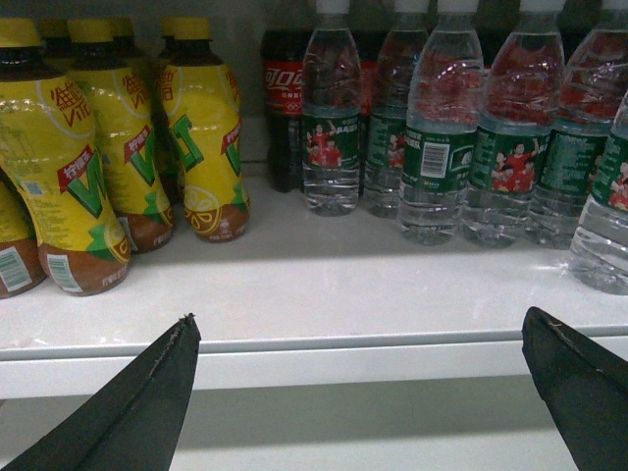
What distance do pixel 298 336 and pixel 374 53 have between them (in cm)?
29.5

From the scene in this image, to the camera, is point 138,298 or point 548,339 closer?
point 548,339

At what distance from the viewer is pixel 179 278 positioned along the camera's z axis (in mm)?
357

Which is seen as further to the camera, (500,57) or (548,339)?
(500,57)

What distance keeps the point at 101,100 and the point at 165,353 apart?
305 millimetres

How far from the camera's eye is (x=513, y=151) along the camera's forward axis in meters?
0.343

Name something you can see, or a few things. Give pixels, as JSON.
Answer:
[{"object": "water bottles", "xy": [432, 147]}]

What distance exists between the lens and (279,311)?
31.9cm

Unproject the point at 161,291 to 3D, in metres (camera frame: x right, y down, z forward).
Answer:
(-0.141, 0.038, 0.340)

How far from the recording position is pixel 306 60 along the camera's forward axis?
389mm

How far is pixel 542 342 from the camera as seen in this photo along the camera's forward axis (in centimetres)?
9.3

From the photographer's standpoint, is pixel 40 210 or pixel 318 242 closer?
pixel 40 210

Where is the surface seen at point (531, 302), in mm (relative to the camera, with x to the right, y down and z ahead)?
(172, 46, 327)

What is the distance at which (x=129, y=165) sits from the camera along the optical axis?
34.3cm

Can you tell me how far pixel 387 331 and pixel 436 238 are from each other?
0.141 metres

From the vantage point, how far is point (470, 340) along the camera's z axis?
301 millimetres

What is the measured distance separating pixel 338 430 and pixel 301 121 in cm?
37.2

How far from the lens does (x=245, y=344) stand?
11.44 inches
